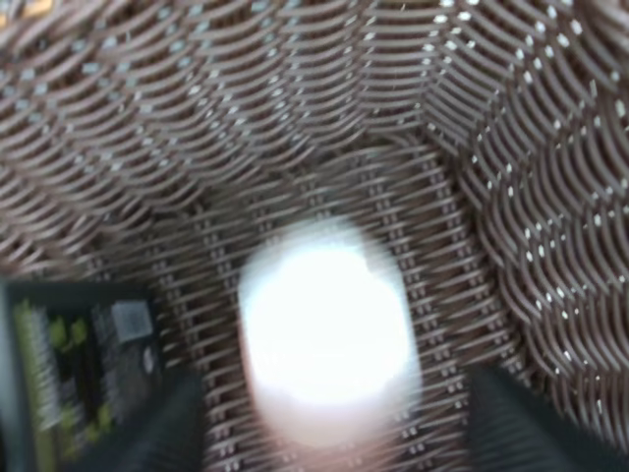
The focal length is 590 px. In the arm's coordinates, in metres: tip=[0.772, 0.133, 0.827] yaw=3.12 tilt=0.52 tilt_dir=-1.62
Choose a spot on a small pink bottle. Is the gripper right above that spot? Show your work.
Small pink bottle: at (328, 338)
Where the gripper would land: (325, 352)
Offset right in the image: about 0.001 m
Offset up in the image: about 0.005 m
Image right, in the arm's axes = (cos(yaw), sin(yaw)) = (cos(3.12), sin(3.12)) = (-1.000, 0.022)
Image up, in the arm's axes = (-sin(yaw), cos(yaw)) = (-0.022, -1.000)
Move = offset right * image right + offset up * image up = 0.001 * (-1.000, 0.022) + 0.005 * (-0.022, -1.000) = (-0.001, -0.005) m
Target = tip + move = (0.772, 0.133) + (-0.001, -0.005) = (0.771, 0.128) m
Distance to move = sqrt((-0.001)^2 + (-0.005)^2) = 0.005 m
Lined up (within 0.02 m)? 0.005 < 0.02, so yes
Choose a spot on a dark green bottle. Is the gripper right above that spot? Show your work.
Dark green bottle: at (85, 369)
Where the gripper would land: (325, 352)
Offset right in the image: about -0.059 m
Offset up in the image: about 0.002 m
Image right, in the arm's axes = (cos(yaw), sin(yaw)) = (cos(3.12), sin(3.12)) = (-1.000, 0.022)
Image up, in the arm's axes = (-sin(yaw), cos(yaw)) = (-0.022, -1.000)
Move = offset right * image right + offset up * image up = -0.059 * (-1.000, 0.022) + 0.002 * (-0.022, -1.000) = (0.059, -0.003) m
Target = tip + move = (0.772, 0.133) + (0.059, -0.003) = (0.831, 0.130) m
Distance to move = sqrt(0.059^2 + (-0.003)^2) = 0.059 m
Lined up (within 0.02 m)? 0.059 >= 0.02, so no
